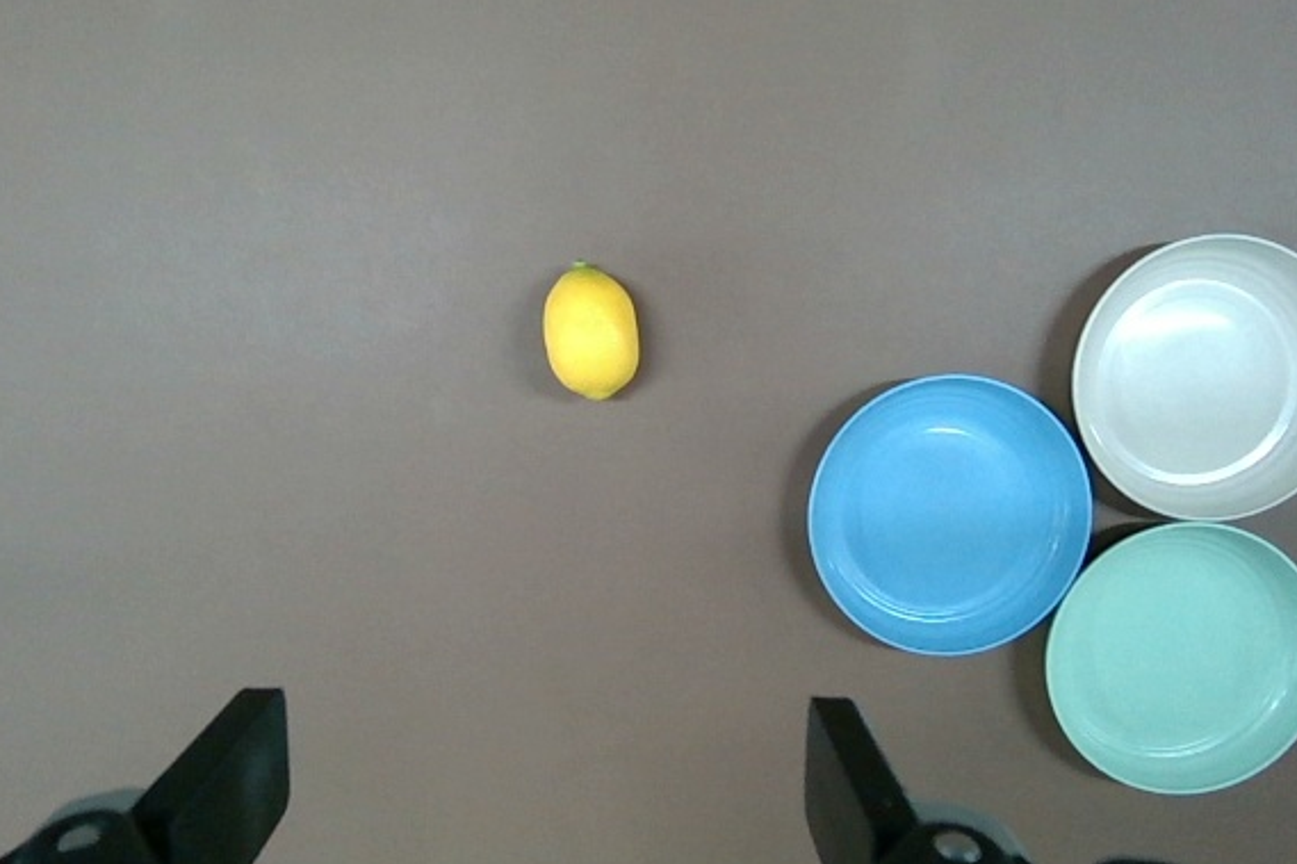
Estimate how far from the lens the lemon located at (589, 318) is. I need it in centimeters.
about 56.8 centimeters
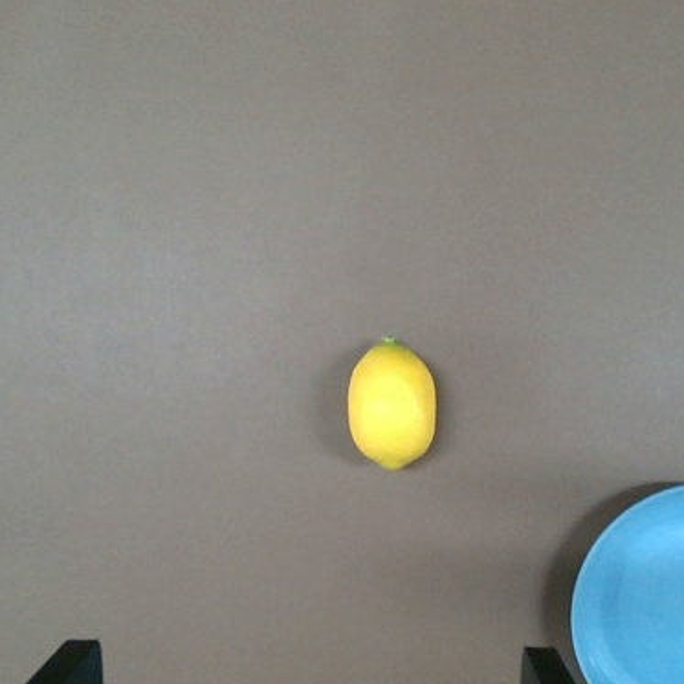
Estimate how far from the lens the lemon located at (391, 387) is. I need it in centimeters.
about 48.0 centimeters
